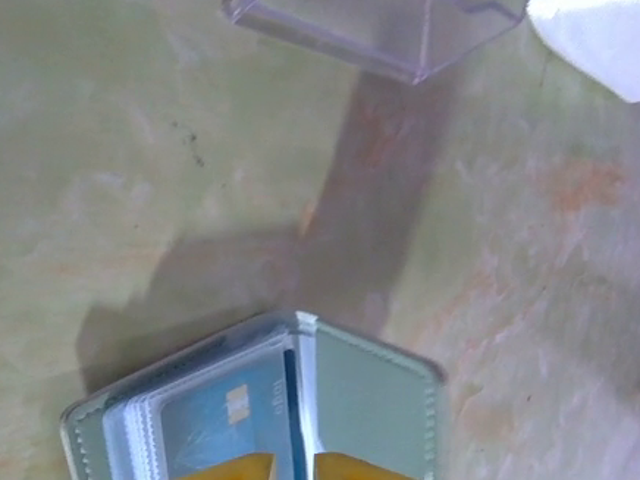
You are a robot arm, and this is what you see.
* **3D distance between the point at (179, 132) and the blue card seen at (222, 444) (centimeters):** 9.3
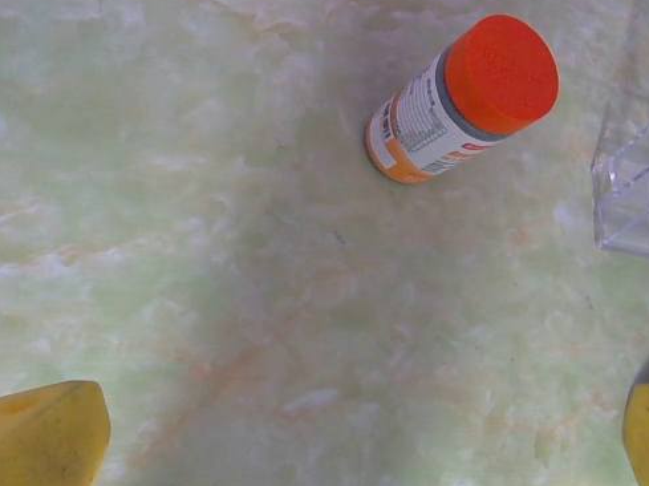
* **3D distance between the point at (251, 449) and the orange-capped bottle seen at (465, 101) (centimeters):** 19.4
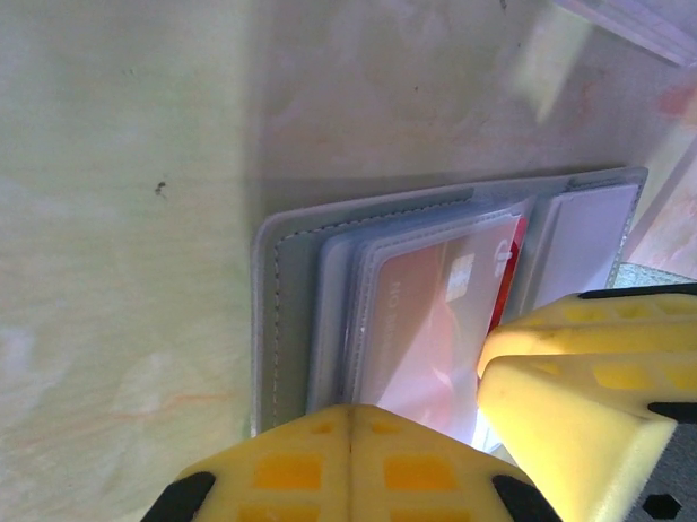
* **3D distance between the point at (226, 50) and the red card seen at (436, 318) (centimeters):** 6.9
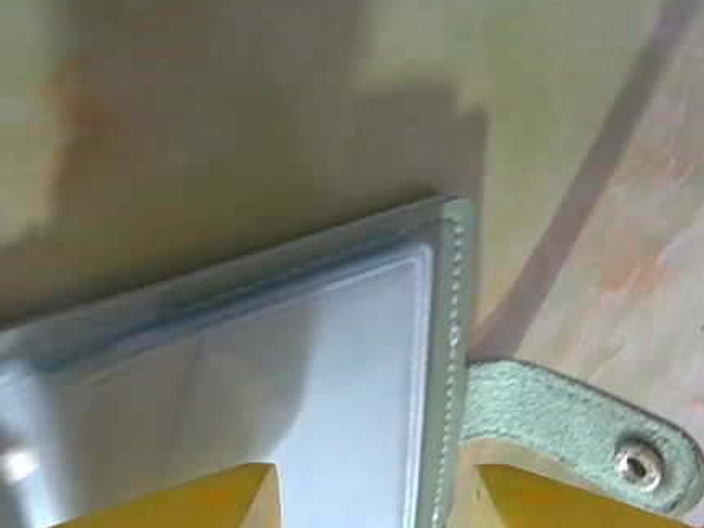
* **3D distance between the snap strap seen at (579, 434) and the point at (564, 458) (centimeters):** 0.8
